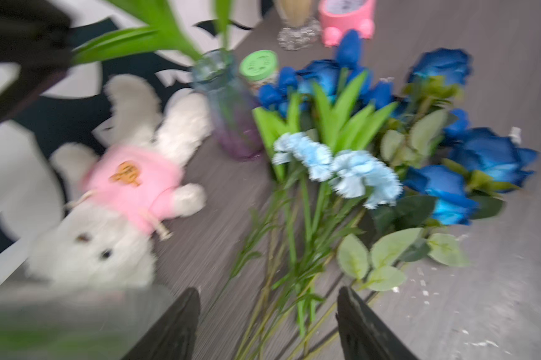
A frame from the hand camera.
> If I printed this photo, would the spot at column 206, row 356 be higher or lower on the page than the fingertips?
lower
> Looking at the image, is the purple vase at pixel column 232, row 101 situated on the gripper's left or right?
left
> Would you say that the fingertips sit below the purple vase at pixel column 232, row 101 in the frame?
yes
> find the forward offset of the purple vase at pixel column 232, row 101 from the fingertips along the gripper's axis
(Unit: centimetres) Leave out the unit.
22.3
